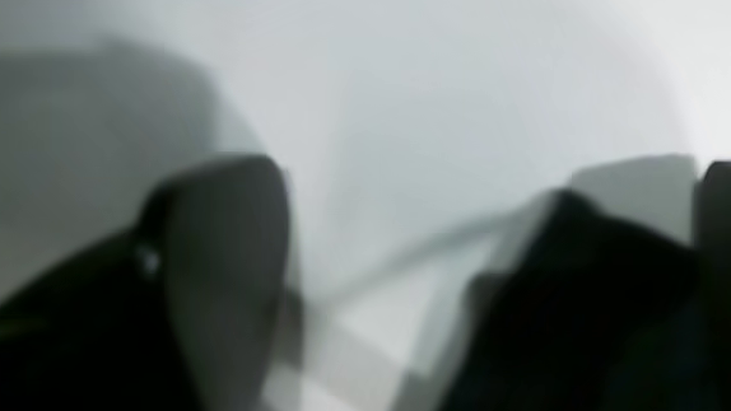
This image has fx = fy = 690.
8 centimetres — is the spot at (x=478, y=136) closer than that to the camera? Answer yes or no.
No
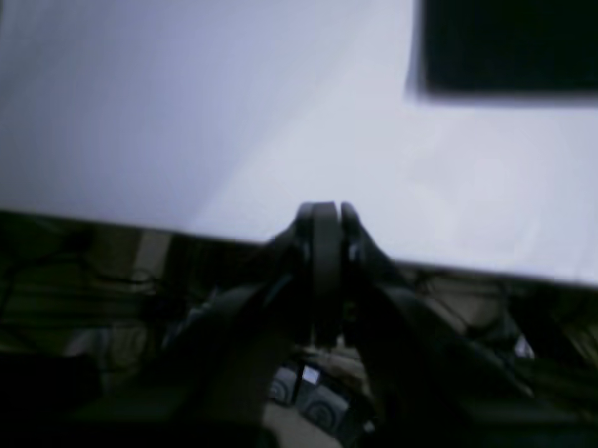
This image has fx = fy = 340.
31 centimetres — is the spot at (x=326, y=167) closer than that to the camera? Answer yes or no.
Yes
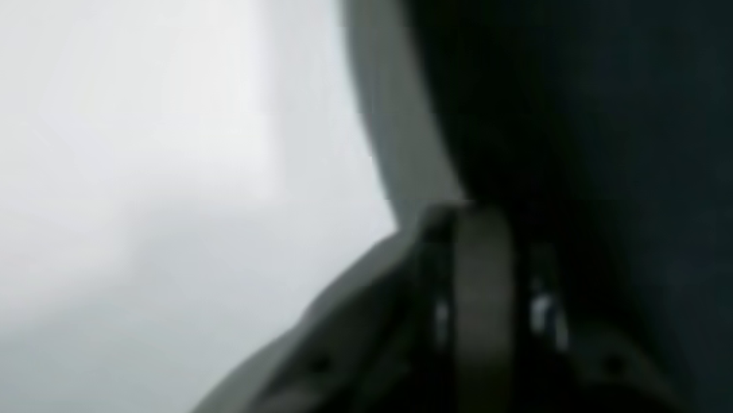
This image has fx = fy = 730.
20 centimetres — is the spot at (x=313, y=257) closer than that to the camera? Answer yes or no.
Yes
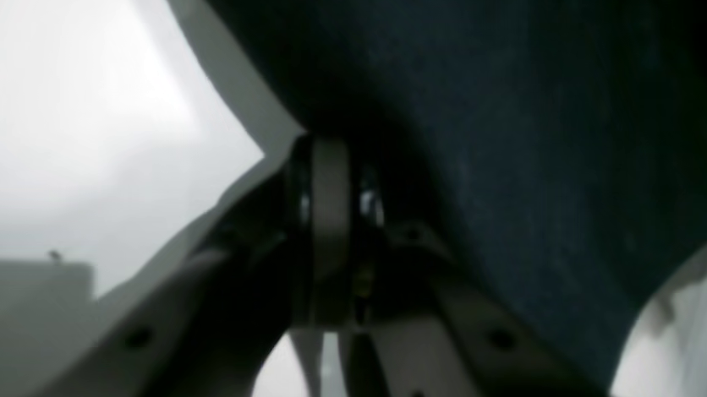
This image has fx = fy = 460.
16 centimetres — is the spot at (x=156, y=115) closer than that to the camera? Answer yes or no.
Yes
